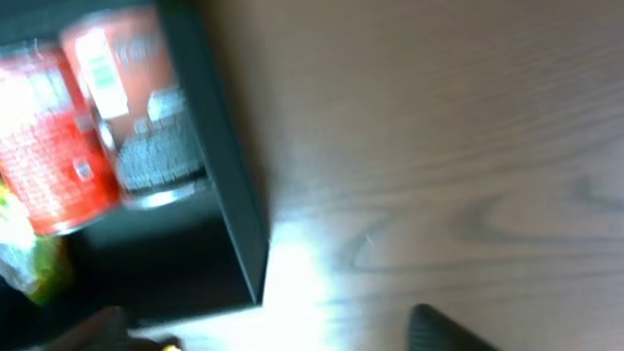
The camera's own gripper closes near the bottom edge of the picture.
[request] The barcode label at (91, 48) sits on which side of the fingers, left or right?
[reply] Going by the photo, left.
[request] I need to point straight at the red can at (15, 84). How much left/right, how much up/down? A rough figure will do.
[reply] The move is 136 mm to the left and 33 mm up.
[request] Estimate the vertical offset, in the tool frame, from the end-effector axis to the barcode label at (91, 48). A rough figure will do.
[reply] 52 mm up.
[request] how far forward must the claw go to be level with the barcode label at (91, 48)
A rough figure will do.
[reply] Close to 144 mm.
